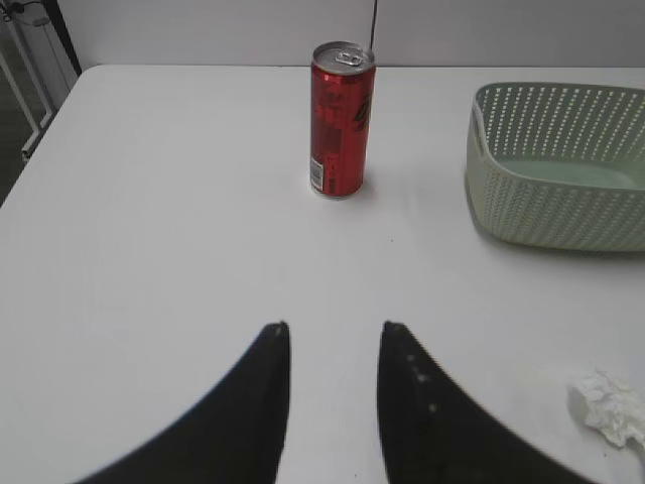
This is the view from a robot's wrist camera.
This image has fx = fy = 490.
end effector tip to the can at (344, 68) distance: 34.2 cm
